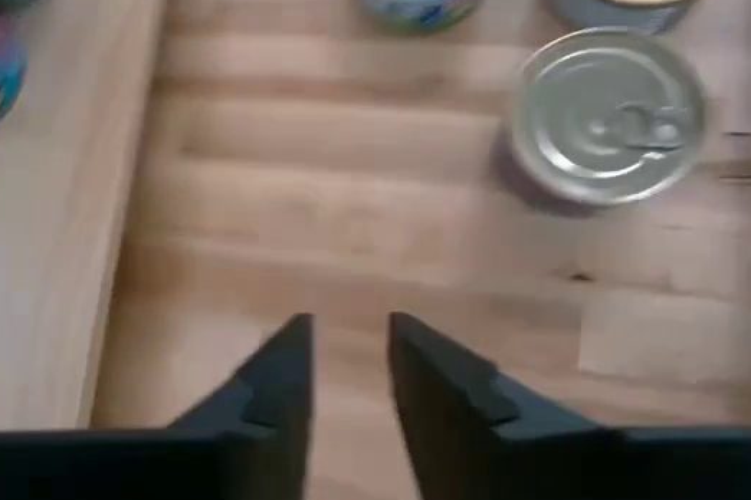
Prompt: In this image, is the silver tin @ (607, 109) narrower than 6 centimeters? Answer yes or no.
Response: no

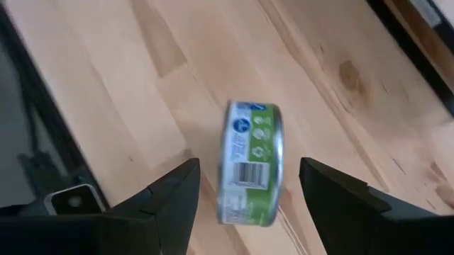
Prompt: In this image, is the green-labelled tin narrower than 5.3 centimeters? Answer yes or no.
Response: yes

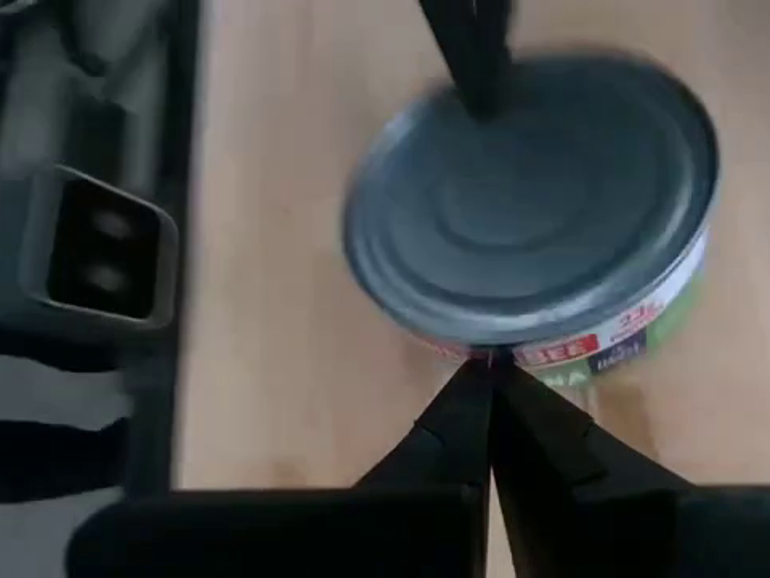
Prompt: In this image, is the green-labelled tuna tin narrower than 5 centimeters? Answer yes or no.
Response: no

